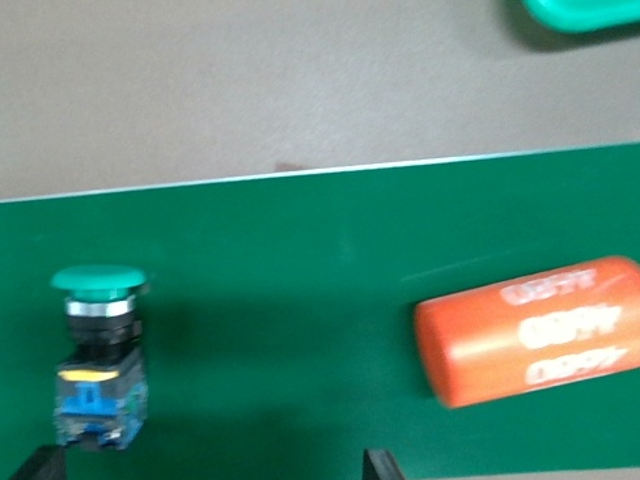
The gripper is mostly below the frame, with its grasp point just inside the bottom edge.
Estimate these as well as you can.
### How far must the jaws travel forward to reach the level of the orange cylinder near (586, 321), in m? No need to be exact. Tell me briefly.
The orange cylinder: 0.04 metres.

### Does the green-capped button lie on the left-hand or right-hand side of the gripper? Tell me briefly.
Left, no doubt.

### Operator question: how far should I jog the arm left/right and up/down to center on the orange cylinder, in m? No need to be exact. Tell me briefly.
Approximately 0.14 metres right and 0.04 metres up.

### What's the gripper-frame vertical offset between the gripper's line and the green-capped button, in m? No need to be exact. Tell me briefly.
0.05 metres up.

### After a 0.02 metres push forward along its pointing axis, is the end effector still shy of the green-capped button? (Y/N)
Y

